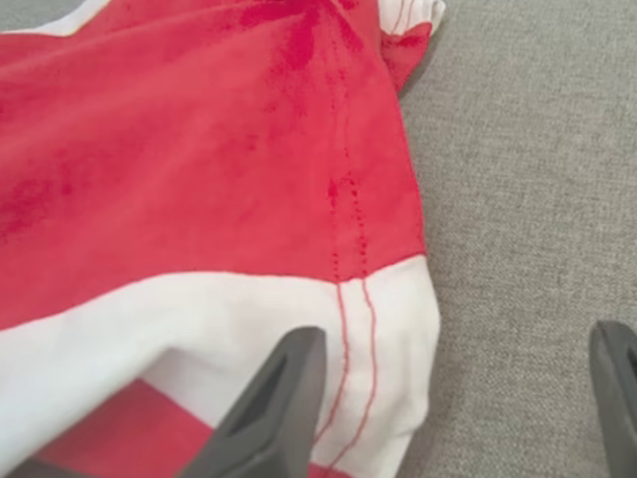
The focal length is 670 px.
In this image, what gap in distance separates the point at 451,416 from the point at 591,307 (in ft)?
0.14

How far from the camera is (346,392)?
0.373ft

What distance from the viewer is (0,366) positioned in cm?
13.0

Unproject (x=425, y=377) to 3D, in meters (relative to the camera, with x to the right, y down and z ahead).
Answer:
(0.018, 0.024, 0.114)

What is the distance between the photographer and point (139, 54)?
184mm

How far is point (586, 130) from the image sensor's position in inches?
7.16

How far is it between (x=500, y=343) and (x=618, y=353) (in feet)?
0.15

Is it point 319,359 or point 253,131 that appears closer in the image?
point 319,359

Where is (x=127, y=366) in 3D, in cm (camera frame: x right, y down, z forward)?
(-3.1, 2.2, 11.9)

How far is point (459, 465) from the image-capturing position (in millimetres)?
121

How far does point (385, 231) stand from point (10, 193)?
0.261ft

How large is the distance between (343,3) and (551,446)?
0.13 m

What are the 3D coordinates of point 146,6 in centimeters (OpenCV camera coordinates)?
(-4.8, -6.7, 21.8)

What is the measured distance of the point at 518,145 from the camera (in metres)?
0.18

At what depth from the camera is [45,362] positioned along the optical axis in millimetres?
127

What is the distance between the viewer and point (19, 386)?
5.00 inches

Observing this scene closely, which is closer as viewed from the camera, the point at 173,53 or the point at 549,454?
the point at 549,454

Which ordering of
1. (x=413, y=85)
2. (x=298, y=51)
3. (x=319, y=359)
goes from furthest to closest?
(x=413, y=85) → (x=298, y=51) → (x=319, y=359)

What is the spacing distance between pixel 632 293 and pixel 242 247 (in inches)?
3.32

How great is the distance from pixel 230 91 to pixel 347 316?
0.07 meters

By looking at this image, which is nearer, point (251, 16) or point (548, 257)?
point (548, 257)

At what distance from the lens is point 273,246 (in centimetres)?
13.2

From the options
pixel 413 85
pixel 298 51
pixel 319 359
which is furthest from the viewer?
pixel 413 85
